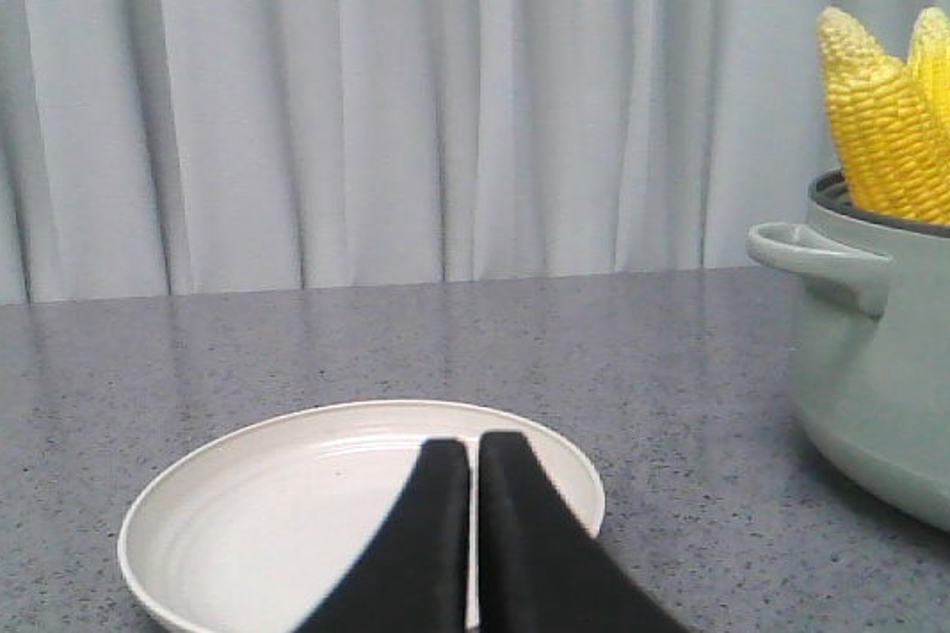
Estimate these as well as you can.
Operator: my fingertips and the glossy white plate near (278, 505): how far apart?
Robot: Approx. 30.2 cm.
